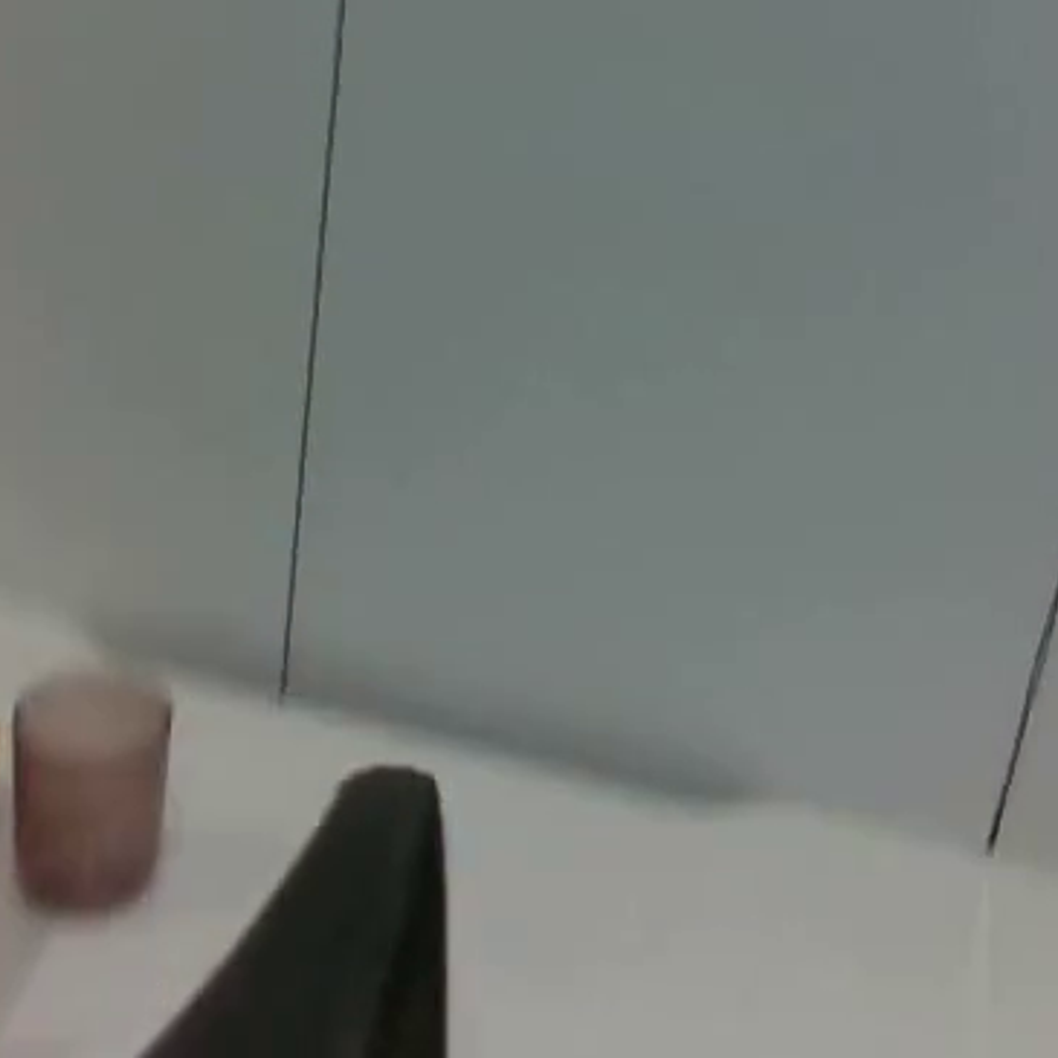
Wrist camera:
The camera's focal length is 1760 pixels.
<question>After a vertical flip (top swapped with bottom), which half of the image would the translucent brown cup be in, left or right?</question>
<answer>Left.</answer>
<question>Which side edge, right or left, would the translucent brown cup leave the frame through if it took the longest horizontal path out?</question>
<answer>Right.</answer>
